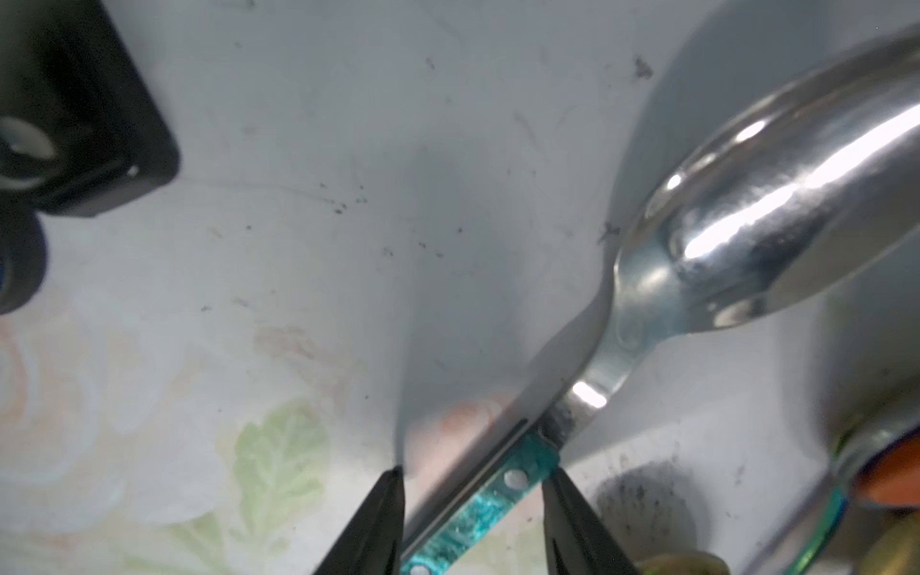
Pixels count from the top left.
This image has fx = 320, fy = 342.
**What's the depth of the silver spoon at (x=793, y=196) in this frame? A rough figure will do.**
The estimated depth of the silver spoon at (x=793, y=196) from the camera is 6 cm.

**The gripper should point straight at the silver spoon at (x=793, y=196). How far must it move in each in-plane direction? A rough figure will do.**
In the plane perpendicular to the gripper's axis, the tool must move to align with the silver spoon at (x=793, y=196) by 7 cm to the right and 8 cm up.

